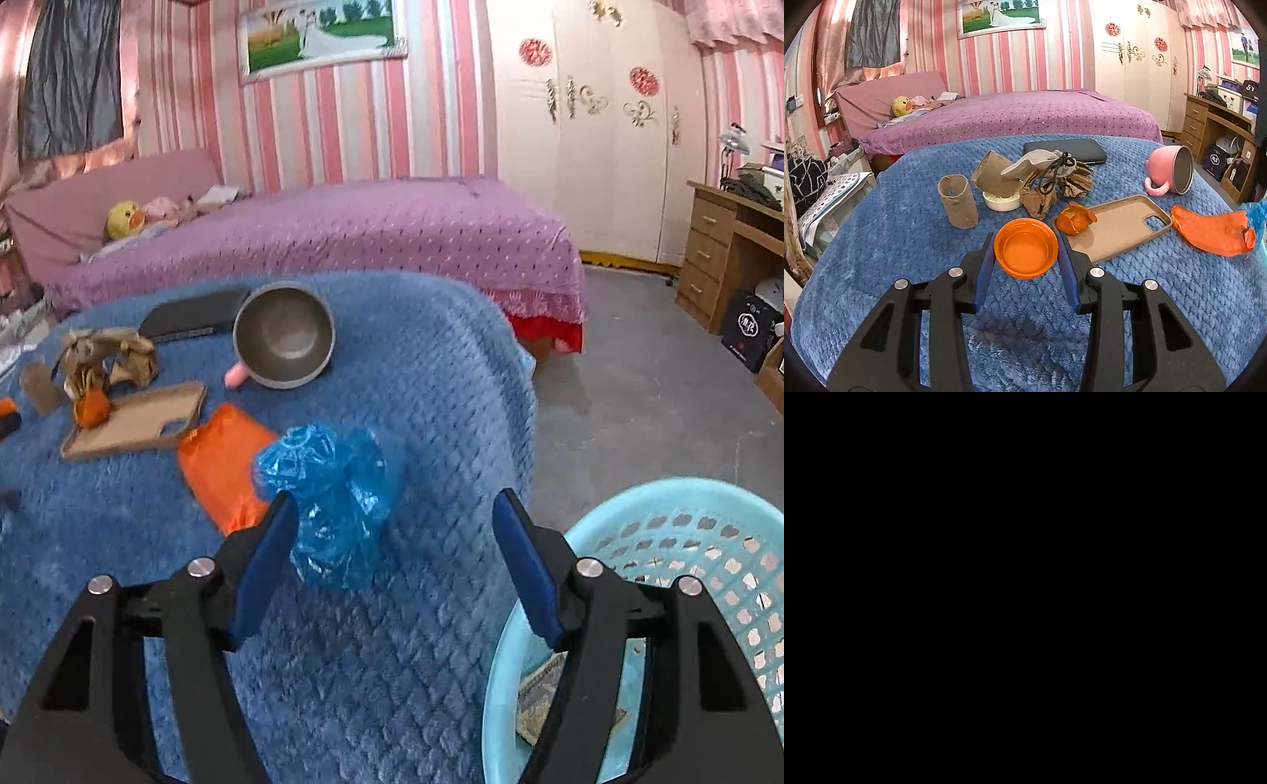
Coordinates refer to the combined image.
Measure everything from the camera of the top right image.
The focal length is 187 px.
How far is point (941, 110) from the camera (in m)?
1.43
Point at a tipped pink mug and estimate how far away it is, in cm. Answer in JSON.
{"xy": [1170, 173], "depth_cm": 21.2}
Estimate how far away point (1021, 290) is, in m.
0.15
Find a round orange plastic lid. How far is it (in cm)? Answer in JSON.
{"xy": [1025, 250], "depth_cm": 11.1}
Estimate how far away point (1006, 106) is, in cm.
107.6
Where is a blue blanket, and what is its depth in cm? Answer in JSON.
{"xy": [904, 240], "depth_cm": 19.6}
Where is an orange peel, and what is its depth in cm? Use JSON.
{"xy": [1076, 218], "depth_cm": 19.0}
